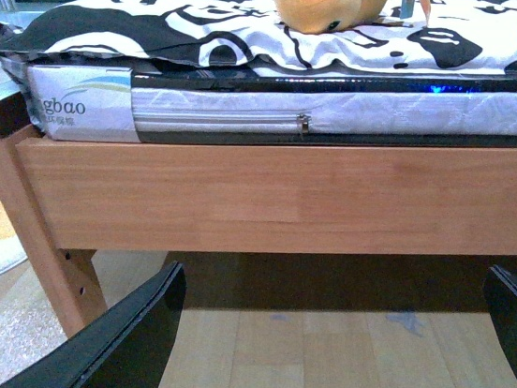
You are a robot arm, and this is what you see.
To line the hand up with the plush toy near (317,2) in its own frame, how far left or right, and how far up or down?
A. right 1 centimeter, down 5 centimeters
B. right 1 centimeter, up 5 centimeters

B

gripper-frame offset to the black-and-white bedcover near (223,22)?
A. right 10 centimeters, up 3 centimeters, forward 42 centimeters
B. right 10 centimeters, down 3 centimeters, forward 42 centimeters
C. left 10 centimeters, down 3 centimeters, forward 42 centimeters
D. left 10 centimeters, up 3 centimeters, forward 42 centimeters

D

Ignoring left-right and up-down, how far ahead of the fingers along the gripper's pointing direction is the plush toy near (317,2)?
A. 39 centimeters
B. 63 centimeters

A

